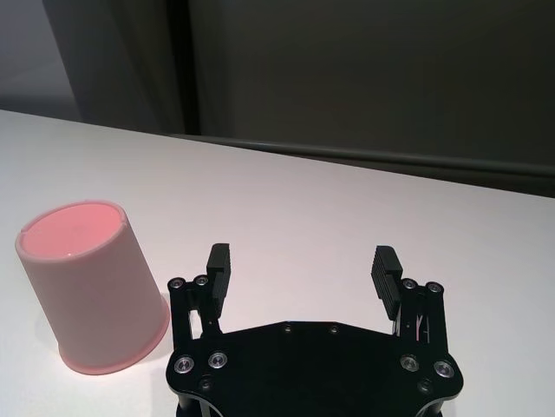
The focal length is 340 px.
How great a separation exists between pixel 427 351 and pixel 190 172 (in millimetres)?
337

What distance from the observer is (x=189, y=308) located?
0.14 m

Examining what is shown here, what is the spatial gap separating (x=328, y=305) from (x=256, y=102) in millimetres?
741

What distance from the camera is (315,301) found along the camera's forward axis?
0.808ft

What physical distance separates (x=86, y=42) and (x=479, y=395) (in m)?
0.71

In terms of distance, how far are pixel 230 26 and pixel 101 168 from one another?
558 mm

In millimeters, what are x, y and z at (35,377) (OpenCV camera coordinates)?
(-143, 97, 198)

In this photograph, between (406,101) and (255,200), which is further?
(406,101)

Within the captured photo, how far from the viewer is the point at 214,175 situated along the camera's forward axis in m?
0.39

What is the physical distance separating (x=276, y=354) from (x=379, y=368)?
3.2 cm

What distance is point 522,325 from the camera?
230 mm

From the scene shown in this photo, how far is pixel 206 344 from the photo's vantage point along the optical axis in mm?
111

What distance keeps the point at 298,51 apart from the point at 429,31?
28.5 cm

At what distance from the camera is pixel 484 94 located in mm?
772

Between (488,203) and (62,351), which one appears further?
(488,203)

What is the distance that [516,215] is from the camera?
33.3cm

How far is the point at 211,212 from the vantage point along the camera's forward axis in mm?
333

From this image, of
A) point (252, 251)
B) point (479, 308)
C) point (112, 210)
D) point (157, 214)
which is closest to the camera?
point (112, 210)

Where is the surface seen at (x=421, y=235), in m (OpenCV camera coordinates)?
(0.127, 0.021, 0.307)

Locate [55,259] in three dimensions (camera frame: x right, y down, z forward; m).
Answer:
(-0.104, 0.022, 0.157)

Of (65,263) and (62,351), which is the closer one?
(65,263)

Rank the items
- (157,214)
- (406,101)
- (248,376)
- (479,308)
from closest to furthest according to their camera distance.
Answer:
(248,376), (479,308), (157,214), (406,101)

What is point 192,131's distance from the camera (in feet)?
3.32
